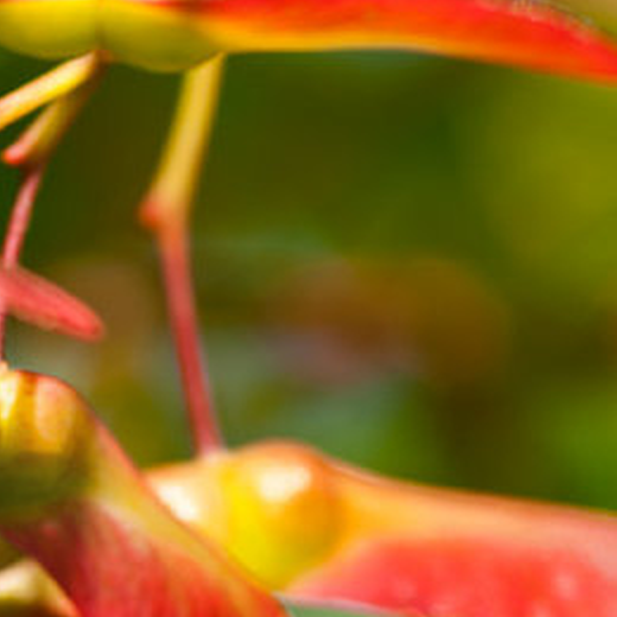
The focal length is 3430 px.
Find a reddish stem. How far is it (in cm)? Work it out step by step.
Position in the image: (174, 240)
Edges: (183, 79), (198, 449)
Span in the image = sqrt((198 - 183)^2 + (449 - 79)^2) = 370 px
True span: about 1.4 cm
Distance = focal length * true span / span in the image = 3430 * 1.4 / 370 = 13.0 cm
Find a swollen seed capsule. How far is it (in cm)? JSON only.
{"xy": [155, 15], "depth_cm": 10.7}
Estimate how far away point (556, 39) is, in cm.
10.3
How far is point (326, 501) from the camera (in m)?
0.119
